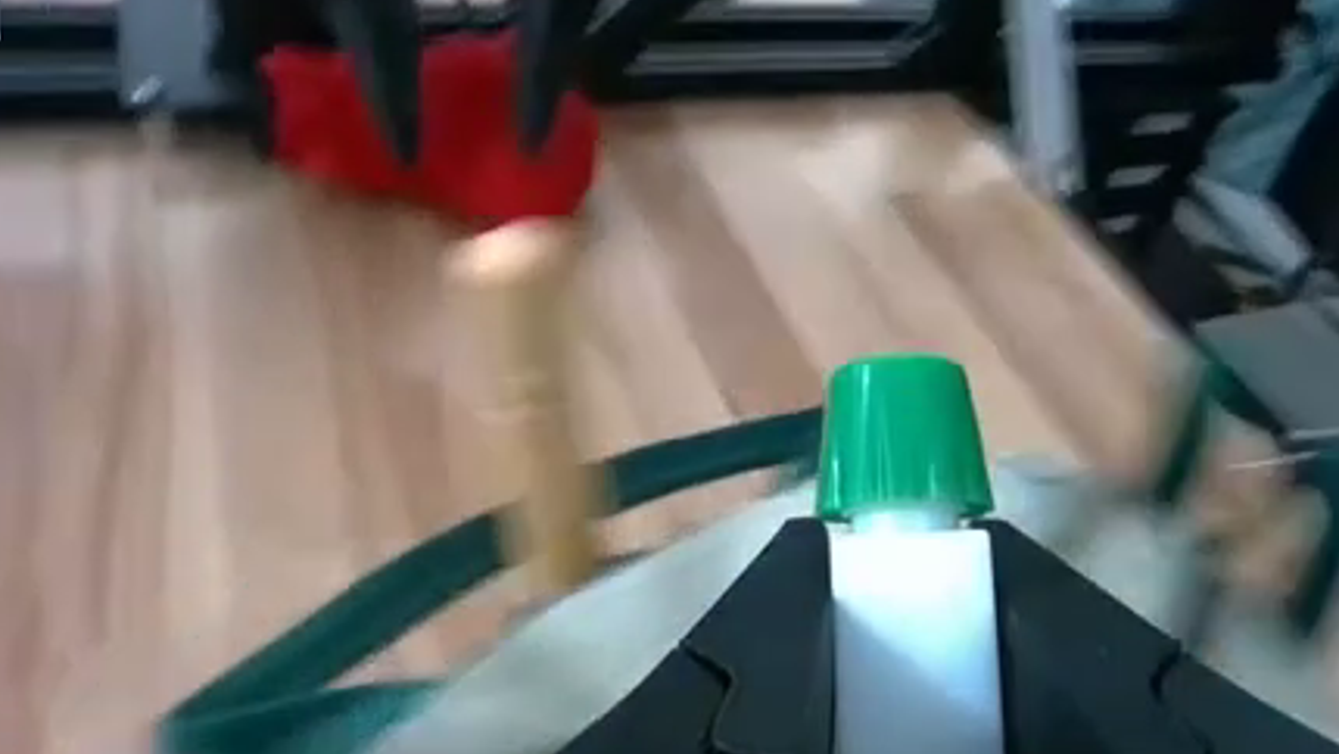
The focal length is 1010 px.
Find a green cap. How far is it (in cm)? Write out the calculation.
Pixel: (898, 440)
Opposite edges: (820, 439), (979, 439)
Span in pixels = 979 − 820 = 159 px
True span ≈ 1.6 cm
Depth = focal length × true span / span in pixels = 1010 × 1.6 / 159 = 10.2 cm
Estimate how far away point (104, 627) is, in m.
0.284
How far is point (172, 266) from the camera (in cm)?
38.5
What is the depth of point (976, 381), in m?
0.439
